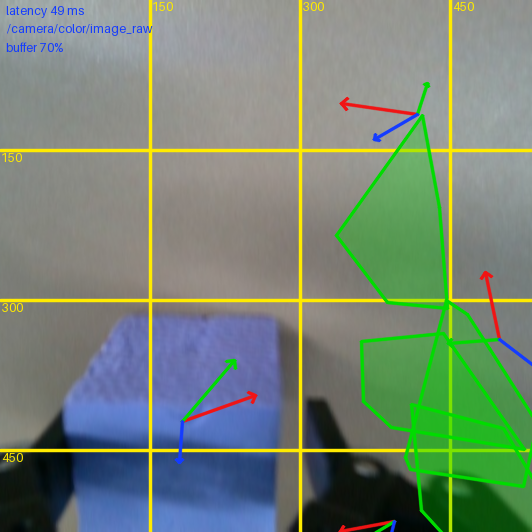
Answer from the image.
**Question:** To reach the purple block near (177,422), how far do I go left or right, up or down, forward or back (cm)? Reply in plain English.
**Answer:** For the jaws to reach the purple block near (177,422), they need to travel 0.3 centimetres to the left, 2.4 centimetres up and 4.6 centimetres back.

